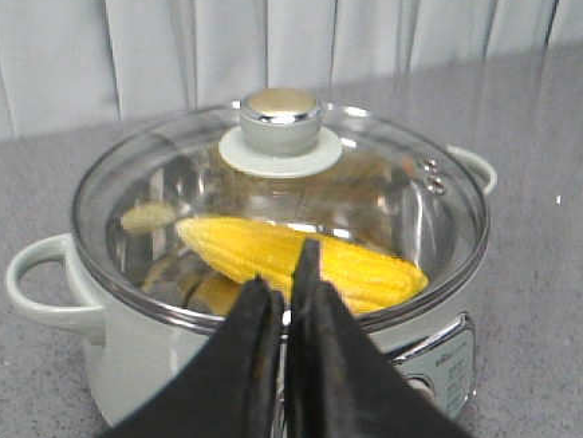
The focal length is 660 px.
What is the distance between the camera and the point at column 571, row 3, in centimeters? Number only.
98.4

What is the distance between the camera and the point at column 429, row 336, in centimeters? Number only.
31.7

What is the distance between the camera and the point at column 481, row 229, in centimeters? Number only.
35.6

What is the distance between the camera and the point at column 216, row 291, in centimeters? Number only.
45.2

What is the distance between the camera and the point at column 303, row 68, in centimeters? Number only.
85.7

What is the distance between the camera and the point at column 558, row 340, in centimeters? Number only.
48.4

